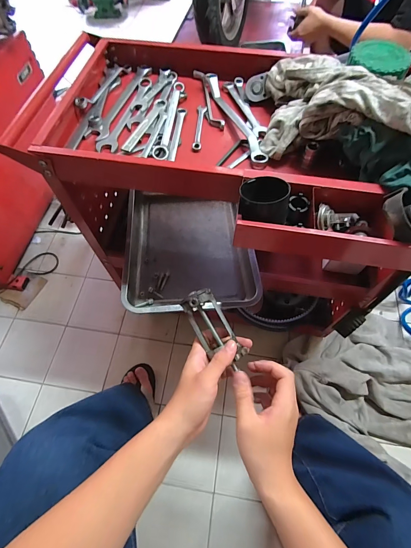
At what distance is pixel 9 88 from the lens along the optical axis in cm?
94.0

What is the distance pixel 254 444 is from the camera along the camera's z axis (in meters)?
0.33

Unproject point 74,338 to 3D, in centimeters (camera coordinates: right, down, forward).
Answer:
(-45.7, 22.7, 99.7)

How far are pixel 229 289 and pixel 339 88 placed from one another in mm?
403

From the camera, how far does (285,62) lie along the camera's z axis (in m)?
0.53

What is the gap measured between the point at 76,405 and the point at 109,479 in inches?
8.77

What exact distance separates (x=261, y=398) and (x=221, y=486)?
562 millimetres

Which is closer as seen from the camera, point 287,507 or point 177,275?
point 287,507

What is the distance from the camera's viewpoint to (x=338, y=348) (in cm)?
93.5

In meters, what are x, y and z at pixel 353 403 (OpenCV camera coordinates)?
(0.428, 0.374, 0.826)

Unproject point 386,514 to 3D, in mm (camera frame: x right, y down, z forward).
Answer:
(228, 304, 360)

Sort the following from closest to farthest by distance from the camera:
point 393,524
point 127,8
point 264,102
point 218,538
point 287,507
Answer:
point 287,507, point 393,524, point 264,102, point 218,538, point 127,8

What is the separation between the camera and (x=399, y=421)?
0.84 meters

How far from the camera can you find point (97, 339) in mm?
998

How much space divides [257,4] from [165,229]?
1442 mm

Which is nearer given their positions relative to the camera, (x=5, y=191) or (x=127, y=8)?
(x=5, y=191)

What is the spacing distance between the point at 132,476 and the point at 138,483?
1.1cm

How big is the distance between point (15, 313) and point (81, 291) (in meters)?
0.23

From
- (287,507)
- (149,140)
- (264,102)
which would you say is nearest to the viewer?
(287,507)

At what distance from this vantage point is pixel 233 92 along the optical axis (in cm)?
56.1

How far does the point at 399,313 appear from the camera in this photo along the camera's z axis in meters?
1.01

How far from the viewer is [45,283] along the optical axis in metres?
1.08

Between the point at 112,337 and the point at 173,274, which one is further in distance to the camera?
the point at 112,337
